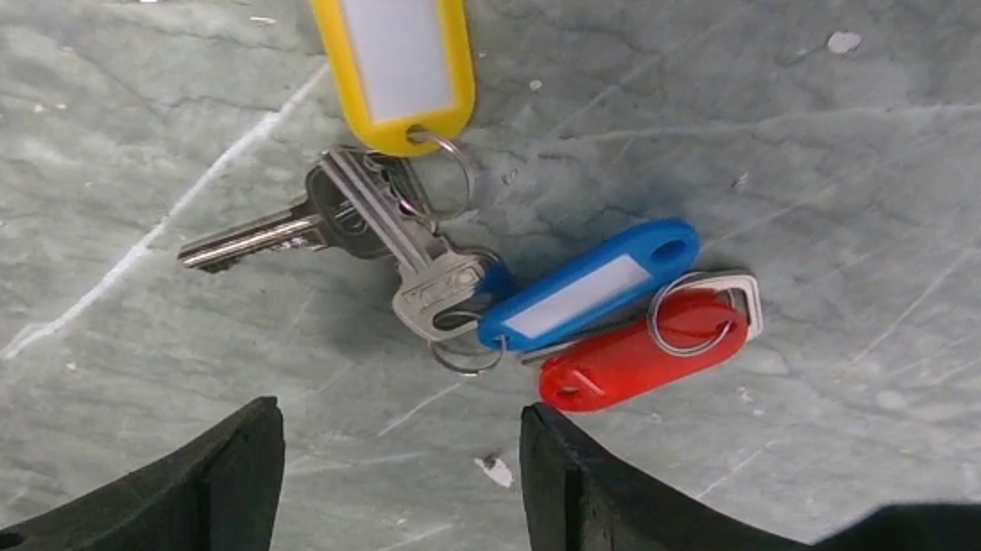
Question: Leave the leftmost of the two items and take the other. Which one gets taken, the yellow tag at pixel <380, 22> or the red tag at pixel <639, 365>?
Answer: The red tag

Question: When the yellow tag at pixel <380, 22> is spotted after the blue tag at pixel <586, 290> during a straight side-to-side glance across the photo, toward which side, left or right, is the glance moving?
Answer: Left

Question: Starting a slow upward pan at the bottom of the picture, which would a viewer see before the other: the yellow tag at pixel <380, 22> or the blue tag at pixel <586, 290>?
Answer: The blue tag

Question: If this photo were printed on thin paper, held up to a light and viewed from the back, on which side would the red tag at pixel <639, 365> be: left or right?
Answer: Left

